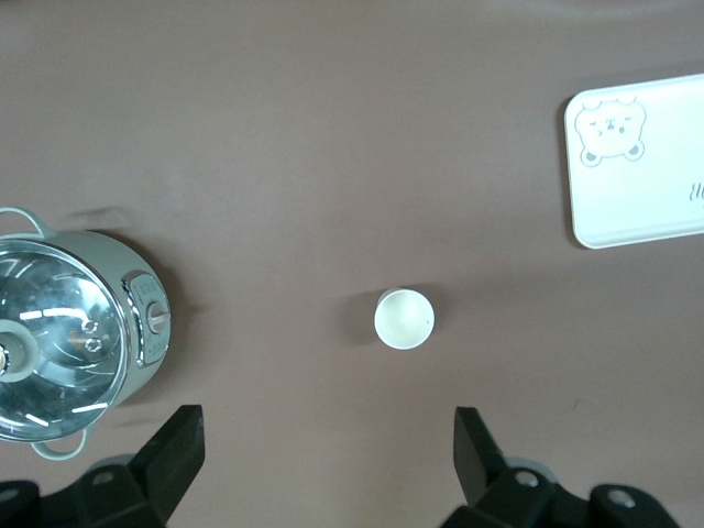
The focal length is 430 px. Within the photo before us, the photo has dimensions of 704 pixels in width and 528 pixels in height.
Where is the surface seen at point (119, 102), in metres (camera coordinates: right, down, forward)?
(-0.327, -0.230, 0.585)

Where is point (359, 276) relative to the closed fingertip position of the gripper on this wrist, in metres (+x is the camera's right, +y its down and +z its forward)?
(0.016, -0.051, 0.459)

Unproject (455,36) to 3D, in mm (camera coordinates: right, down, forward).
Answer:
(139, -320, 585)

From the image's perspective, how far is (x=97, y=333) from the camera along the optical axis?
1.768 feet

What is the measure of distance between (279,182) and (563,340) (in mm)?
483

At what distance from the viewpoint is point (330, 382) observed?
642mm

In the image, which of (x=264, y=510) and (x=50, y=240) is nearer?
(x=50, y=240)

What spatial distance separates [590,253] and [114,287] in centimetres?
64.3

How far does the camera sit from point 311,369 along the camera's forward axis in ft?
2.097

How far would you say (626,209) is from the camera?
2.023ft

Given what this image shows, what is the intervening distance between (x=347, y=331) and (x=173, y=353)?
26.1 cm

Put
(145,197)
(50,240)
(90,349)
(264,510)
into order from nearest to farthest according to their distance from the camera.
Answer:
1. (50,240)
2. (90,349)
3. (145,197)
4. (264,510)

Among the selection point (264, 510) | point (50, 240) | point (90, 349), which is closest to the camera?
point (50, 240)

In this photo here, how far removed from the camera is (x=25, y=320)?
0.538m

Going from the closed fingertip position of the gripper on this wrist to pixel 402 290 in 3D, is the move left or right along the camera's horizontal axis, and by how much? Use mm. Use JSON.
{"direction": "right", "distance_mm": 70}

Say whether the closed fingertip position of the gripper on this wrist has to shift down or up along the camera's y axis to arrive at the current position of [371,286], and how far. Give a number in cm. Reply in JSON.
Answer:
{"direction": "up", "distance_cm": 3.6}

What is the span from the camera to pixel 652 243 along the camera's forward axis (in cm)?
62.7

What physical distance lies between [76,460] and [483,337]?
65.1 cm

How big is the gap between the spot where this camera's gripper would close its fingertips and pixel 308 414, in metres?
0.513

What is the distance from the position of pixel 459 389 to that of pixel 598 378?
0.712 feet

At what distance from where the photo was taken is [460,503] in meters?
0.672

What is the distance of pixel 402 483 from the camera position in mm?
665

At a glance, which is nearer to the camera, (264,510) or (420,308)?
(420,308)

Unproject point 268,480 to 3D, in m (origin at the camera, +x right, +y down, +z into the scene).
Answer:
(-0.135, 0.329, 0.660)

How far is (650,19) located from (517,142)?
0.245 metres

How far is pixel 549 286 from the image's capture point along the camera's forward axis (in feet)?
2.071

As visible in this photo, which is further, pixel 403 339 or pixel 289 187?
pixel 289 187
